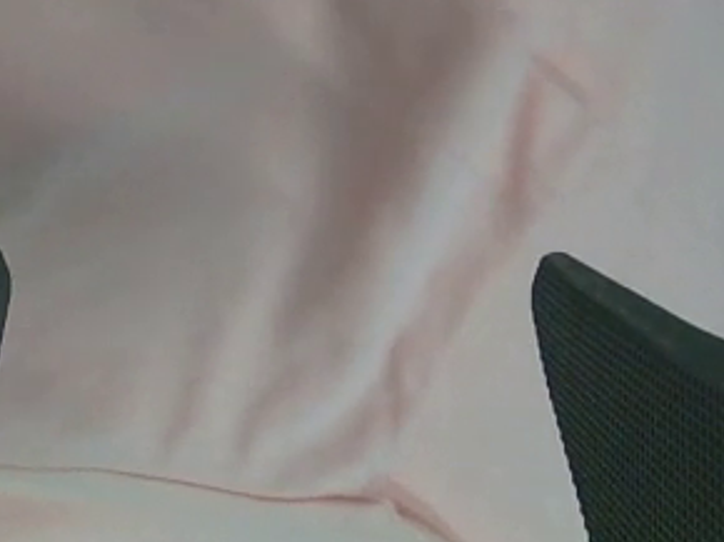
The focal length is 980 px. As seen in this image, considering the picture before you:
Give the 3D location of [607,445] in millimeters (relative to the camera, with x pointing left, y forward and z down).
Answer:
(-29, 124, 21)

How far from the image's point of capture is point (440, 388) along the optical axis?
23.4 cm

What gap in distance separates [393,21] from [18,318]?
8.9cm

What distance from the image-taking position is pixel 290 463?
228mm

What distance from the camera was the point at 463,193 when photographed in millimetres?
206

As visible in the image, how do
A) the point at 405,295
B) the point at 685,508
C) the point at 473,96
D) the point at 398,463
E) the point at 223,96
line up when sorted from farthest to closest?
the point at 398,463 → the point at 405,295 → the point at 473,96 → the point at 223,96 → the point at 685,508

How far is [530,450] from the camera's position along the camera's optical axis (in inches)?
10.16

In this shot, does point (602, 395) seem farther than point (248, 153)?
No

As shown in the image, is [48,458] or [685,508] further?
[48,458]

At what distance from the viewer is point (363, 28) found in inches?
6.95

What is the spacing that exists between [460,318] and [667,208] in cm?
5.5

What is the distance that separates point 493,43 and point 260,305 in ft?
0.229

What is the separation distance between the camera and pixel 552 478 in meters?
0.268

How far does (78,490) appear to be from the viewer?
0.209 meters

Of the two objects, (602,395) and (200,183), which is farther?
(200,183)

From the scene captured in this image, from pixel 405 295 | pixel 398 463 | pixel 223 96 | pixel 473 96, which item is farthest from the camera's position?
pixel 398 463

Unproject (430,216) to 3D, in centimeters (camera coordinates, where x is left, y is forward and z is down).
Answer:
(-1.4, 20.6, -1.2)

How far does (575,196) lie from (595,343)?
9.7 cm

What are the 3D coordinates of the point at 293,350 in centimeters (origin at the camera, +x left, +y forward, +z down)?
(1.5, 21.1, 1.7)

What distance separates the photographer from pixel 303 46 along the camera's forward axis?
174mm

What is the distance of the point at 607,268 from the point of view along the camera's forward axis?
234 millimetres

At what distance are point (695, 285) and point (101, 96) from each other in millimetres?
156

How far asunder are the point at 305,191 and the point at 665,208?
90mm
